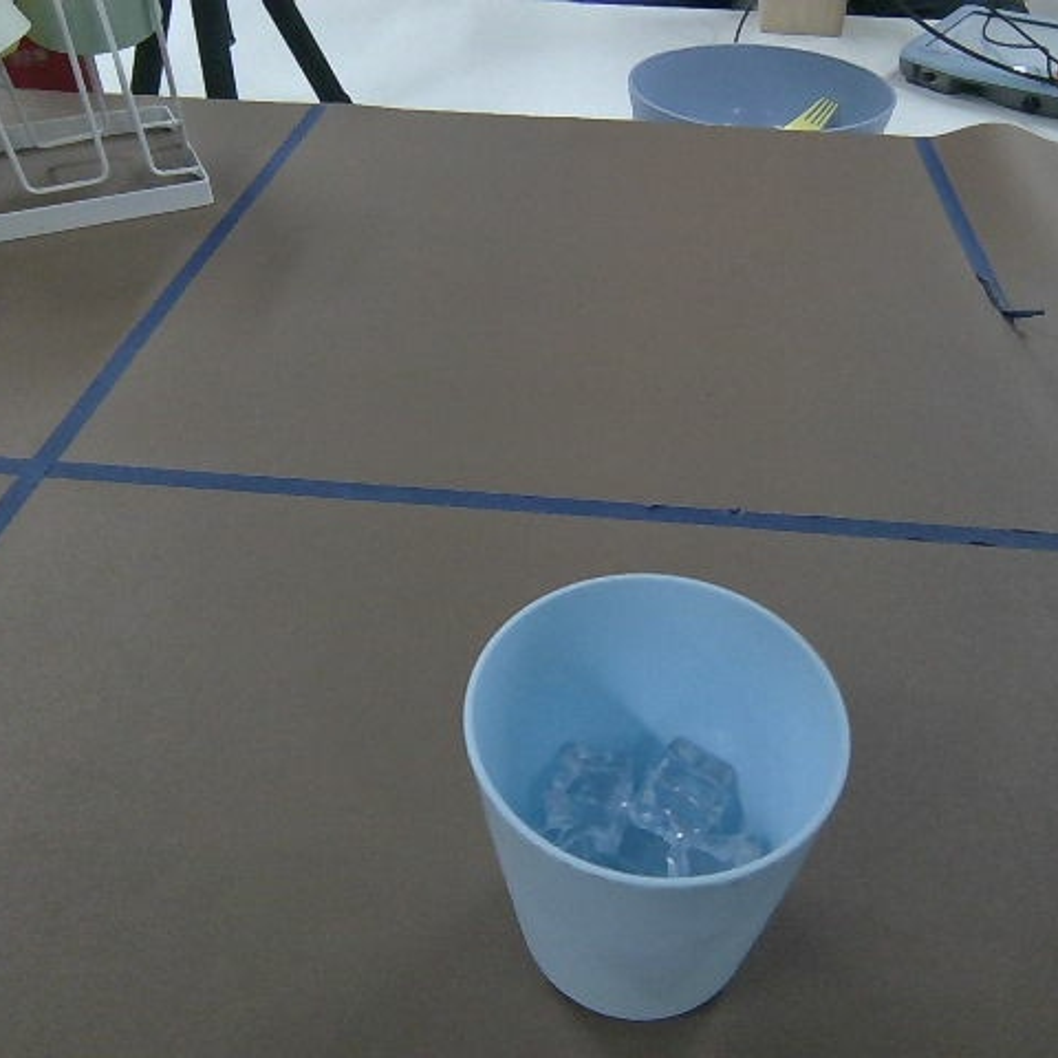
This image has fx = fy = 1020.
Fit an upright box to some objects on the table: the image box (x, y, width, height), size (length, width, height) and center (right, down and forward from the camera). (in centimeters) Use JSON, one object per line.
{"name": "light blue cup", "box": [465, 575, 386, 446], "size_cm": [7.4, 7.4, 8.4], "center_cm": [2.5, 6.8, 23.2]}

